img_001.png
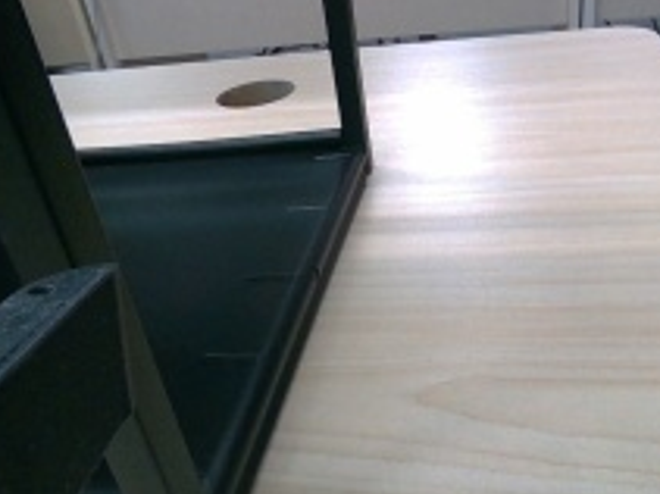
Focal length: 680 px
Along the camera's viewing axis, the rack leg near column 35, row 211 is 5.7 cm out.
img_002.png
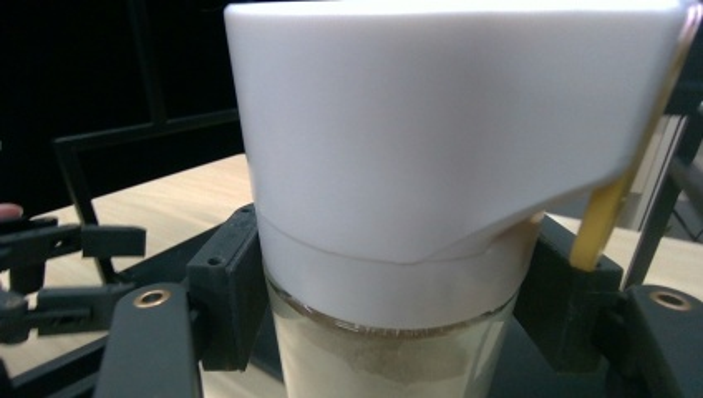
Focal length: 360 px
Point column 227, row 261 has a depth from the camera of 7.0 cm.
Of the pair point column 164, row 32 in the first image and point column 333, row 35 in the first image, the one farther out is point column 164, row 32 in the first image.
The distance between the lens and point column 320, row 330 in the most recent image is 6.6 cm.
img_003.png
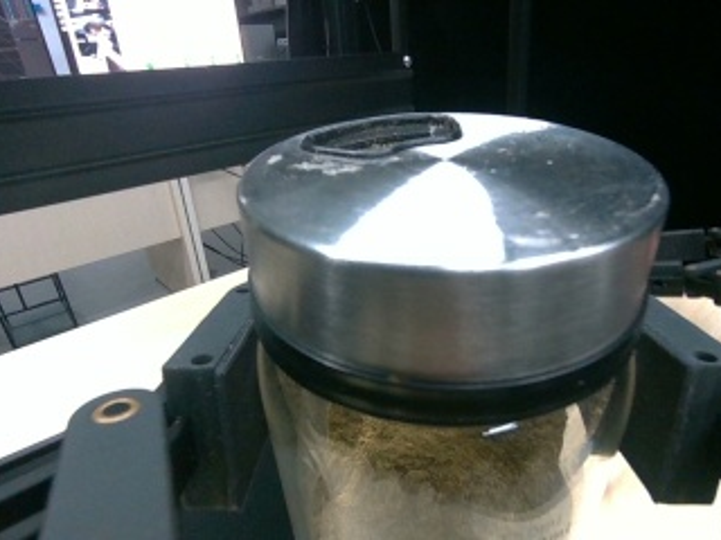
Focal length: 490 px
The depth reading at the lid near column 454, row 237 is 5.2 cm.
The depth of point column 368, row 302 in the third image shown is 5.2 cm.
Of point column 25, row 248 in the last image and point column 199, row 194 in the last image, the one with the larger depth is point column 199, row 194 in the last image.
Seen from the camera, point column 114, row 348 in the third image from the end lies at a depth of 4.7 cm.
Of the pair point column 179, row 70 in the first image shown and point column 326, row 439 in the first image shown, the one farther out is point column 179, row 70 in the first image shown.
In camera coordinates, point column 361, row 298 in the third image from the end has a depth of 13.2 cm.
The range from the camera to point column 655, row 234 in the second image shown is 14.7 cm.
